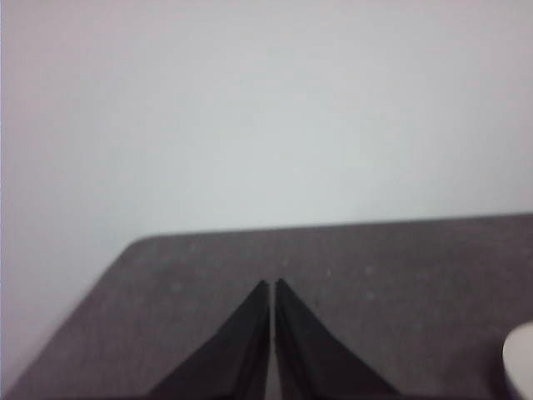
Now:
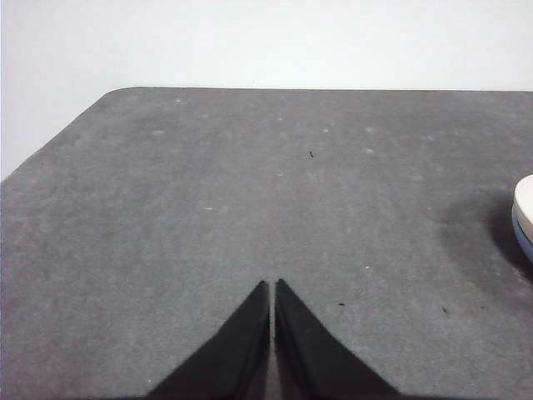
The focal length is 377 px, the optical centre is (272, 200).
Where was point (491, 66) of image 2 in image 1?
[473, 196]
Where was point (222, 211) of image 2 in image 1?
hidden
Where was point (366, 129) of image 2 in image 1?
[365, 270]
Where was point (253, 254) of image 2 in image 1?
out of view
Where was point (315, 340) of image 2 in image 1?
on the gripper
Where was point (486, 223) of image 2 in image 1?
[485, 376]
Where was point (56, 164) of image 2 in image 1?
[84, 332]
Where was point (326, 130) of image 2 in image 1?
[328, 273]
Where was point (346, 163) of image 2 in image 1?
[349, 312]
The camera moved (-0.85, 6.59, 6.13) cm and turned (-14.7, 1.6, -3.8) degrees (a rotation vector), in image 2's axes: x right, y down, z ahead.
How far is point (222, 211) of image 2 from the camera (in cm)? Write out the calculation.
Same point in image 1: hidden, so can't triangulate
Depth ≈ 36.8 cm
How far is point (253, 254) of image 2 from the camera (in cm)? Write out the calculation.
Same point in image 1: out of view, so can't triangulate
Depth ≈ 31.5 cm
